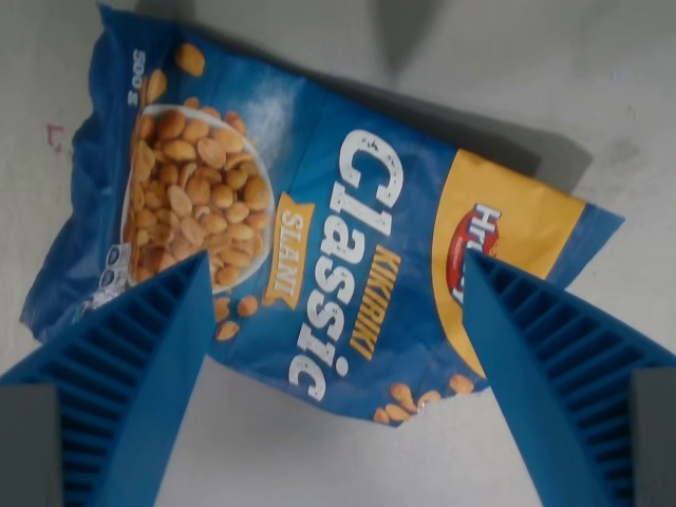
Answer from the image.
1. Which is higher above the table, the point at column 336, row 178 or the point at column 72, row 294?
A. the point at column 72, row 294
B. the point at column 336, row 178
A
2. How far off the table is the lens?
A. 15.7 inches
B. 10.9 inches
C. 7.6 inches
B
